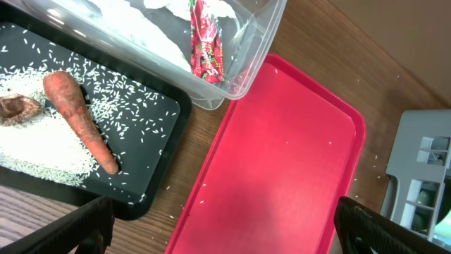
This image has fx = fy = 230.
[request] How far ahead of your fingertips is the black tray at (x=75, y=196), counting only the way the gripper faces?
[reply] 15.5 cm
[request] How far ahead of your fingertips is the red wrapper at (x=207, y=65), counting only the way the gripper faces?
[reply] 29.3 cm
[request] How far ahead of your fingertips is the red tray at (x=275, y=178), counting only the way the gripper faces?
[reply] 25.9 cm
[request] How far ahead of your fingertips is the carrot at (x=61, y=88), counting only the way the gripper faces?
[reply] 19.2 cm
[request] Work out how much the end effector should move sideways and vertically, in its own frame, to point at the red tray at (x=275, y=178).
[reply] Right: 8.9 cm and down: 19.1 cm
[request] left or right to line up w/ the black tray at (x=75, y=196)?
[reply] Left
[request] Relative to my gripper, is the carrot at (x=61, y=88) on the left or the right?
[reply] Left
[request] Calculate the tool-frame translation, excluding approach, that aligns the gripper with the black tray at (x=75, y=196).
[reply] Left: 19.5 cm and down: 13.8 cm
